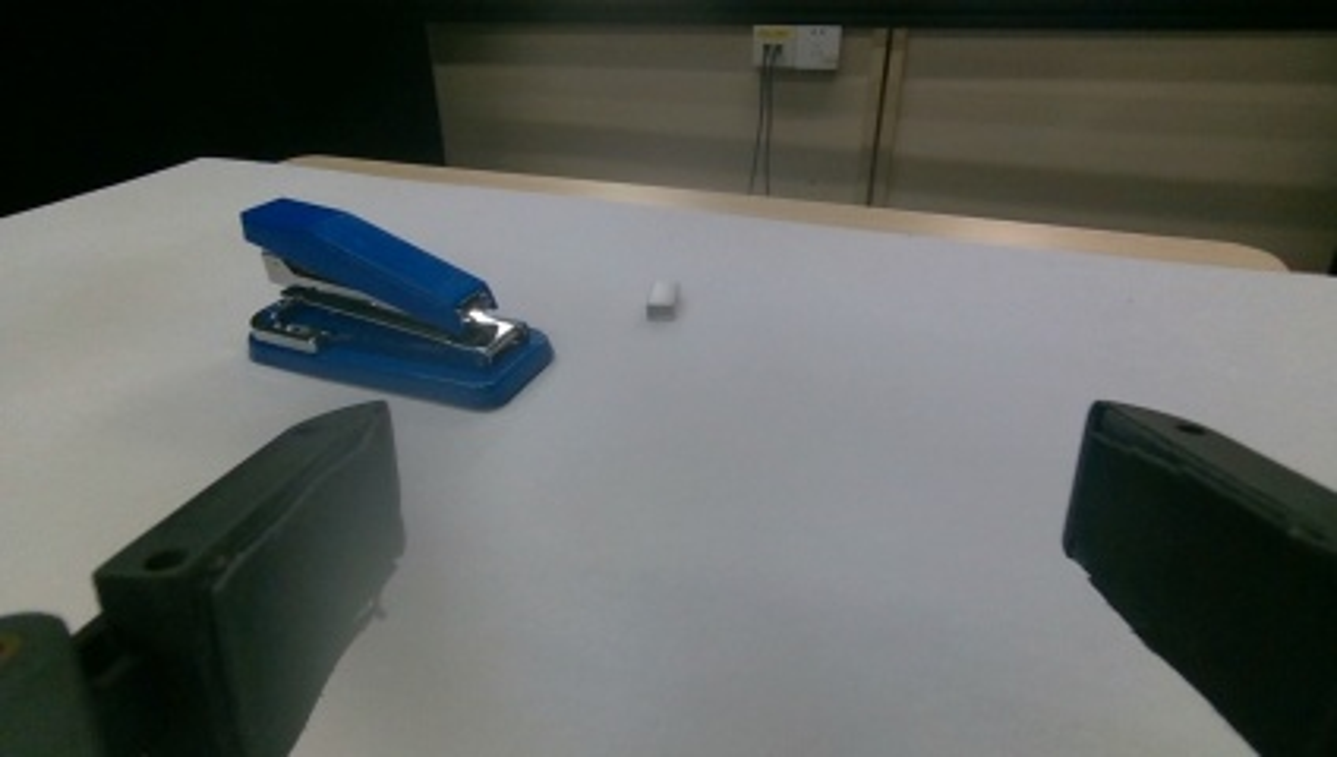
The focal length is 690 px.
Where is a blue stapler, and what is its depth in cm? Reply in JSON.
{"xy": [383, 323], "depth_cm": 27.6}
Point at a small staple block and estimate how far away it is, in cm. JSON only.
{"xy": [660, 307], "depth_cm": 31.3}
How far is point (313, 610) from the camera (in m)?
0.07
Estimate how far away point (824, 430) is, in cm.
24.1
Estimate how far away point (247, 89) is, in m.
0.96
